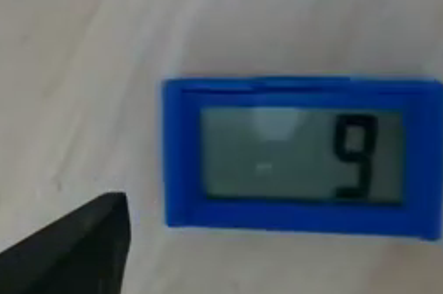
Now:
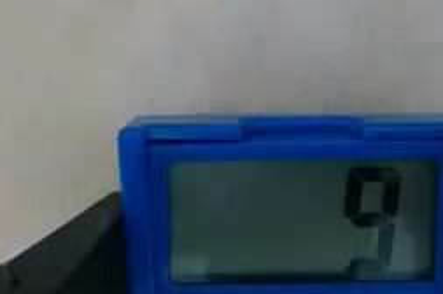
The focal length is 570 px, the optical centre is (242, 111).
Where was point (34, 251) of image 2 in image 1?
on the gripper
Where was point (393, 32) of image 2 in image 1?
out of view
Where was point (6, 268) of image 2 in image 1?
on the gripper
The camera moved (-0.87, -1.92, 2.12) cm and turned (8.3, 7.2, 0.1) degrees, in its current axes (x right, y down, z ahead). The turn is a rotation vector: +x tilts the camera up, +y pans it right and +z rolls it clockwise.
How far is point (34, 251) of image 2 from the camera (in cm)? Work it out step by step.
Match in image 1: it moves with the camera, so can't triangulate
Estimated depth ≈ 7.9 cm
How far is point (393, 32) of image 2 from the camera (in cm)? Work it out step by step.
Match in image 1: out of view, so can't triangulate
Estimated depth ≈ 11.7 cm
